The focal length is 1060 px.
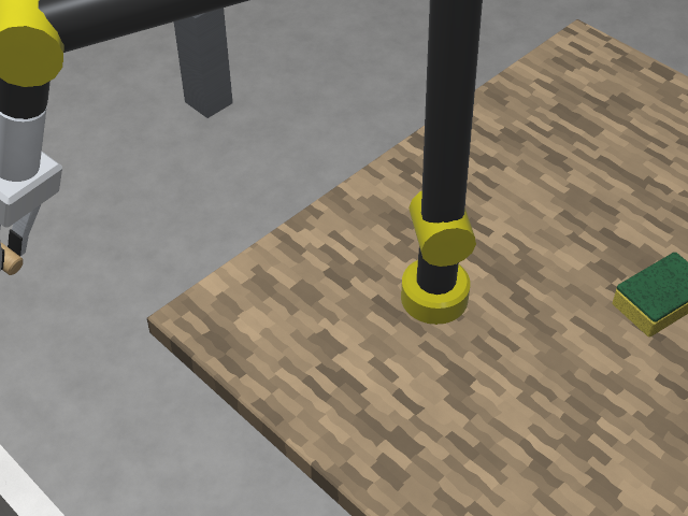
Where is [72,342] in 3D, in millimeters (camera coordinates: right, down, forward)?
(-531, 165, 2074)

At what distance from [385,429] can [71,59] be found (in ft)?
6.224

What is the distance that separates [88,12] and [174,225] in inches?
59.77

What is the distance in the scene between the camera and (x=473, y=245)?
105.3cm

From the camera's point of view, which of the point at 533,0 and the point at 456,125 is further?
the point at 533,0

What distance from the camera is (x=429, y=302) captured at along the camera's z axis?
43.69 inches

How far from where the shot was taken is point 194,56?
2396 mm

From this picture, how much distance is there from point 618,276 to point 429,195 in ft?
0.948

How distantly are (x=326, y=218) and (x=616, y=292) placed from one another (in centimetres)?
33.9

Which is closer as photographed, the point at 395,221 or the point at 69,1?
the point at 69,1

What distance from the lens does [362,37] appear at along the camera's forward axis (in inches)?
107.57

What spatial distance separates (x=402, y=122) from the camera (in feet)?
8.242

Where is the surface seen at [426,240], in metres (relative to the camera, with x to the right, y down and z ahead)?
(0.080, -0.017, 1.036)

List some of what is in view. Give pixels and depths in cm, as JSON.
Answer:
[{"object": "sponge", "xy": [662, 294], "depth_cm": 112.2}]

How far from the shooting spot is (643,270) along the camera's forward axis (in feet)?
3.752

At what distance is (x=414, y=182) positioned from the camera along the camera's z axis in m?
1.279

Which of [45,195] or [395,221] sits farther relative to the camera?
[395,221]

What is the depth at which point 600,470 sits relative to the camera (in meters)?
1.017
